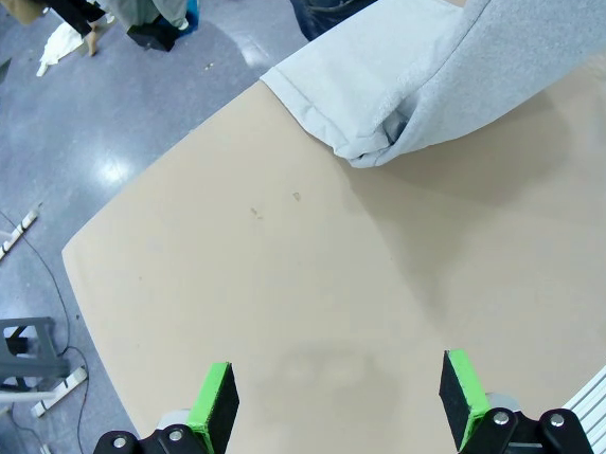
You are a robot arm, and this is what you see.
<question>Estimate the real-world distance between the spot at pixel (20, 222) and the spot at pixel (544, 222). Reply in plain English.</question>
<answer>That's roughly 2340 millimeters.</answer>
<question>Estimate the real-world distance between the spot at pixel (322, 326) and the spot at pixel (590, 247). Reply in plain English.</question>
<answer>That's roughly 340 millimeters.</answer>
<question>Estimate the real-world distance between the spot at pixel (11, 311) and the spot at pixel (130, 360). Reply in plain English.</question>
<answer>That's roughly 1870 millimeters.</answer>
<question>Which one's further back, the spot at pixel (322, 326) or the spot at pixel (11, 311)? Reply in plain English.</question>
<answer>I think the spot at pixel (11, 311).</answer>
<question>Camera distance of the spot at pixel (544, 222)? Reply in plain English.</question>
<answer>Around 390 millimeters.</answer>
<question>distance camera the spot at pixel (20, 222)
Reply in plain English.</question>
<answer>Somewhere near 1767 millimeters.</answer>
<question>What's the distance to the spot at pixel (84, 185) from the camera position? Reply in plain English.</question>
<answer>Approximately 1705 millimeters.</answer>
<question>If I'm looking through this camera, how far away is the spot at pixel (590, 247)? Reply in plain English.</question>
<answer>I'd say 367 millimeters.</answer>
